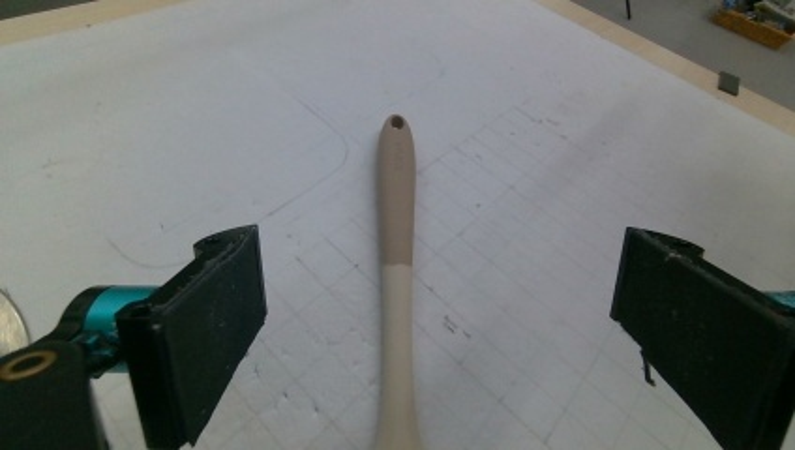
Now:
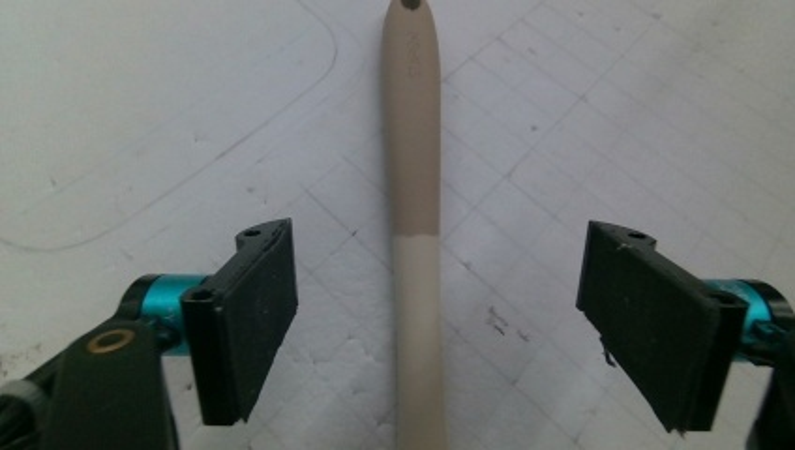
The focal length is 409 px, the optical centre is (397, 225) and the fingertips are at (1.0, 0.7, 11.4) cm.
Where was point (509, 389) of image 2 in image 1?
[456, 367]
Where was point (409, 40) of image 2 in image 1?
[396, 147]
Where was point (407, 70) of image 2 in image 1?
[394, 165]
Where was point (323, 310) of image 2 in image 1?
[334, 312]
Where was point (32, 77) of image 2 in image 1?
[150, 161]
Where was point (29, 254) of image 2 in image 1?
[146, 269]
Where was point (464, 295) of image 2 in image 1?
[428, 307]
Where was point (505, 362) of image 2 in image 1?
[454, 350]
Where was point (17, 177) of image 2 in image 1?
[139, 221]
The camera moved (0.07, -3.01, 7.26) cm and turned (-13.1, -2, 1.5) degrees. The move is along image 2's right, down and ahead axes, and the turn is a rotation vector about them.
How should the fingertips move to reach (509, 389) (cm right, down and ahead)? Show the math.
Same point in image 1: (456, 367)
Lens distortion: small
Corrected for the turn = (456, 367) rotated by (13.1, 2, -1.5) degrees = (470, 267)
Parallax in y = 267 - 389 = -122 px
Pixels from centre = 267 - 225 = 42 px
Depth = (focal length × move down - pixels from centre × move ahead) / parallax = (409 × (-3.01) - 42 × 7.26) / (-122) = (-1231.09 - 304.92) / (-122) = -1536.01 / (-122) = 12.6 cm
Right of the camera = (x - centre x) × depth / focal length = (509 - 397) × 12.6 / 409 = 3.5 cm
Down from the camera = (y - centre y) × depth / focal length = (389 - 225) × 12.6 / 409 = 5.1 cm
Offset = (right, down, depth) - fingertips = (3.5, 5.1, 12.6) - (1.0, 0.7, 11.4) = (2.5, 4.4, 1.2) cm
Between the fingers? no
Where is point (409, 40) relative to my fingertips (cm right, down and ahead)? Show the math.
Same point in image 1: (396, 147)
Lens distortion: small
Corrected for the turn = (396, 147) rotated by (13.1, 2, -1.5) degrees = (407, 44)
Parallax in y = 44 - 40 = 4 px, too small to triangulate
Depth ≈ 15.9 cm
Right of the camera = (x - centre x) × depth / focal length = (409 - 397) × 15.9 / 409 = 0.5 cm
Down from the camera = (y - centre y) × depth / focal length = (40 - 225) × 15.9 / 409 = -7.2 cm
Offset = (right, down, depth) - fingertips = (0.5, -7.2, 15.9) - (1.0, 0.7, 11.4) = (-0.5, -7.9, 4.5) cm
Between the fingers? no
